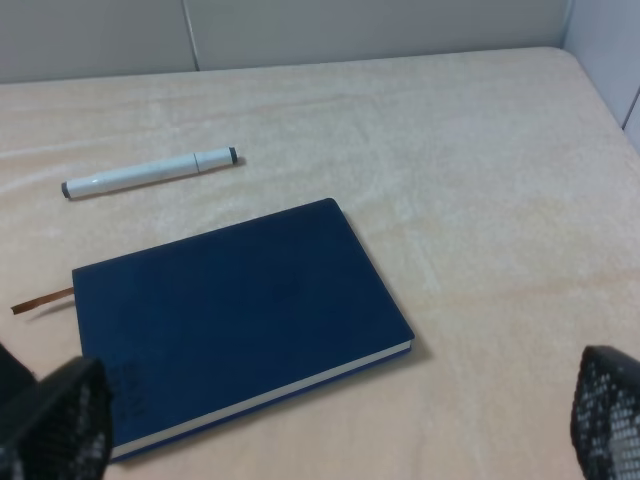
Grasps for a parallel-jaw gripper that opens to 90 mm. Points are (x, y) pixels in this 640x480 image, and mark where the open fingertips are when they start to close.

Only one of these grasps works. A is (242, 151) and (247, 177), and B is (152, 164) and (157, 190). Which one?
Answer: B

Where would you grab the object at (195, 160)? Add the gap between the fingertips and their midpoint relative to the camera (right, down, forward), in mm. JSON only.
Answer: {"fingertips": [[129, 205], [158, 155]], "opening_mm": 63, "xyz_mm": [-154, -53, 532]}

